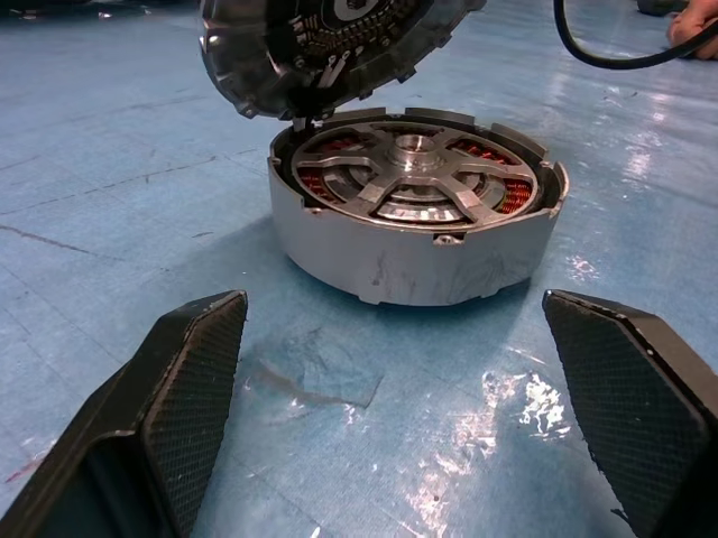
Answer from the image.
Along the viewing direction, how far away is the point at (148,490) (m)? Close to 0.061 m.
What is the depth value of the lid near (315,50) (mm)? Estimated at 133 mm.
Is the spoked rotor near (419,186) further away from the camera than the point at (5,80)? Nope.
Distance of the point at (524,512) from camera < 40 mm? Nope.
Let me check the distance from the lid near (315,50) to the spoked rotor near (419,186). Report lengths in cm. Best guess: 5.2 cm.
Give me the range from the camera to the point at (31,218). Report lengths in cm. The point at (31,218) sits about 15.9 cm away.
